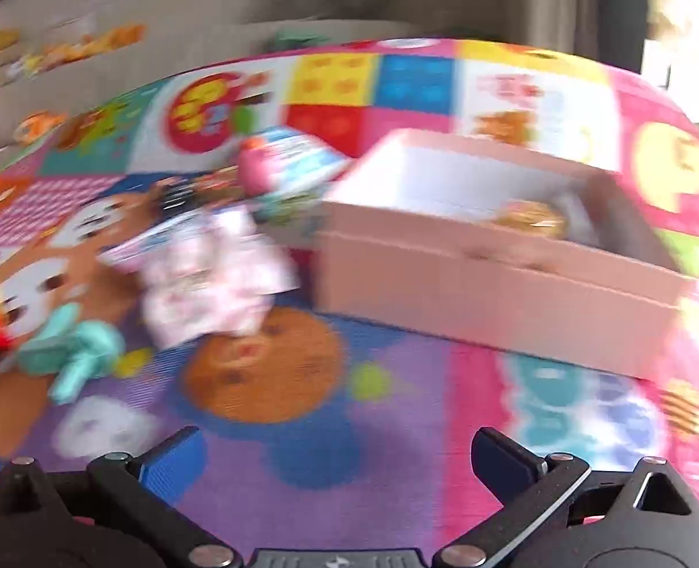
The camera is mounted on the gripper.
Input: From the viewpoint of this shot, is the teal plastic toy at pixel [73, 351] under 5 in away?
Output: no
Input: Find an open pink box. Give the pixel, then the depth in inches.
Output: [491, 286], 8.1 in
